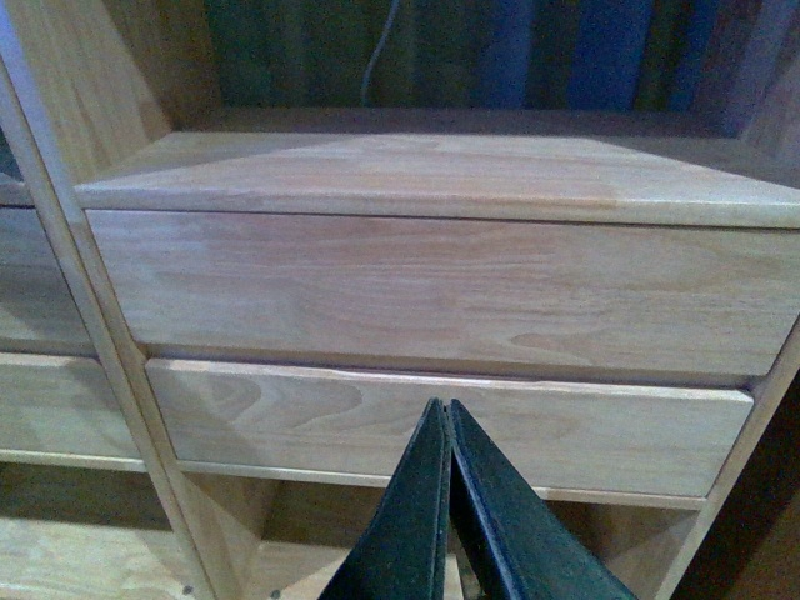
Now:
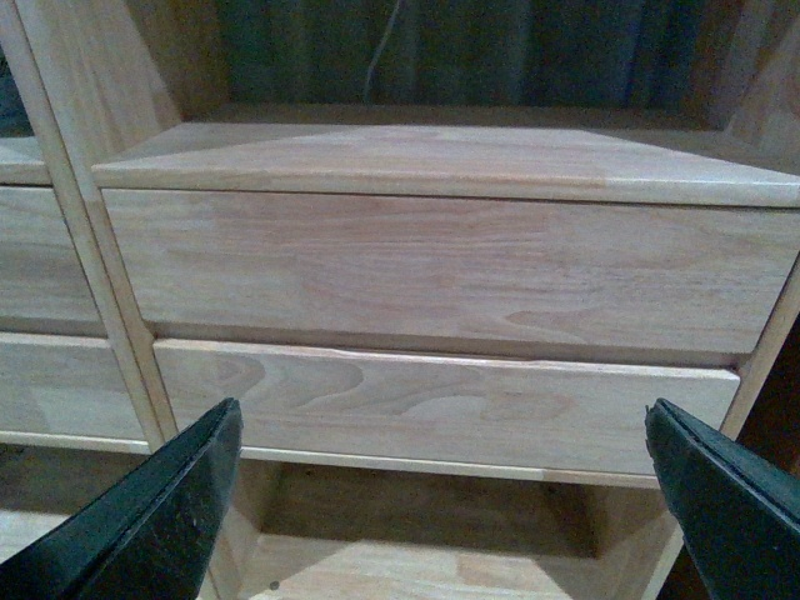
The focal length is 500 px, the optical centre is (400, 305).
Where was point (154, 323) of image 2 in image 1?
[145, 344]
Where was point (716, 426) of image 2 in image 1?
[728, 448]
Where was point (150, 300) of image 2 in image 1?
[141, 321]
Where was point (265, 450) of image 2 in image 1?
[263, 469]
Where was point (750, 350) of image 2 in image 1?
[765, 372]
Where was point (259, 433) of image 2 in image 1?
[256, 452]
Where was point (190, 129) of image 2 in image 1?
[180, 140]
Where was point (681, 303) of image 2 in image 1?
[693, 325]
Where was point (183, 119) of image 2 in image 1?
[172, 128]
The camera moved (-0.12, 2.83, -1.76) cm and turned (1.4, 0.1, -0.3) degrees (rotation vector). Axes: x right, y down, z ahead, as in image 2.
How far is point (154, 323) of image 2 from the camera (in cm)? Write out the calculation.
Same point in image 1: (145, 344)
Lens distortion: small
With the camera's turn undone = (145, 344) rotated by (-1.4, -0.1, 0.3) degrees = (143, 355)
Parallax in y = 355 - 323 = 32 px
Pixels from centre = 355 - 305 = 50 px
Depth = (focal length × move down - pixels from centre × move ahead) / parallax = (500 × 2.83 - 50 × (-1.76)) / 32 = (1415 - (-88)) / 32 = 1503 / 32 = 47.0 cm
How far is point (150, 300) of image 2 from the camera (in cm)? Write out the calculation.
Same point in image 1: (141, 321)
Lens distortion: small
With the camera's turn undone = (141, 321) rotated by (-1.4, -0.1, 0.3) degrees = (140, 332)
Parallax in y = 332 - 300 = 32 px
Pixels from centre = 332 - 305 = 27 px
Depth = (focal length × move down - pixels from centre × move ahead) / parallax = (500 × 2.83 - 27 × (-1.76)) / 32 = (1415 - (-47.52)) / 32 = 1462.52 / 32 = 45.7 cm
